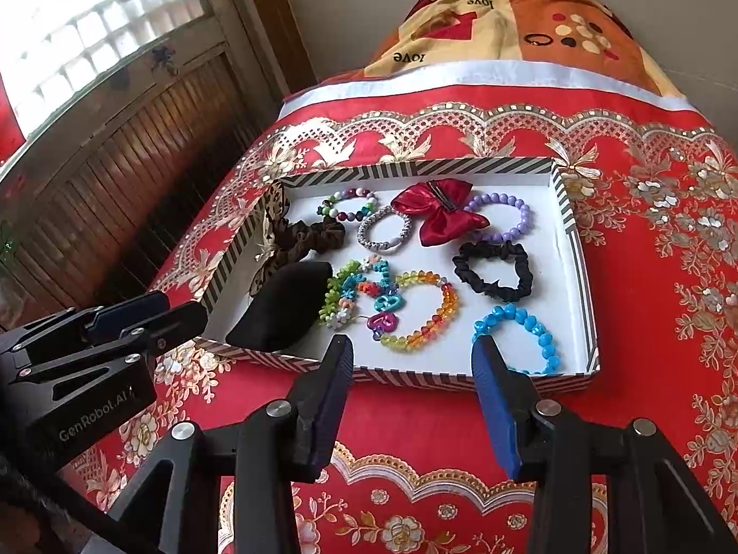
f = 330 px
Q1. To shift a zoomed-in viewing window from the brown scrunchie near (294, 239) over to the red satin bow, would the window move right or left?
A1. Right.

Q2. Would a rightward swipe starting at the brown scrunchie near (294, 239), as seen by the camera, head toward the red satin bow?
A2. Yes.

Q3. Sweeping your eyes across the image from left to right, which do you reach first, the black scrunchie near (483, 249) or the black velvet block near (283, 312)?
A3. The black velvet block.

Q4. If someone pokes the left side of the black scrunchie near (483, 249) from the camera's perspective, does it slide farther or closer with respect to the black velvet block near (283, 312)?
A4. Farther.

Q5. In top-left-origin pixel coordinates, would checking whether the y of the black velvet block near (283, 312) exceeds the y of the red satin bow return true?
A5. Yes.

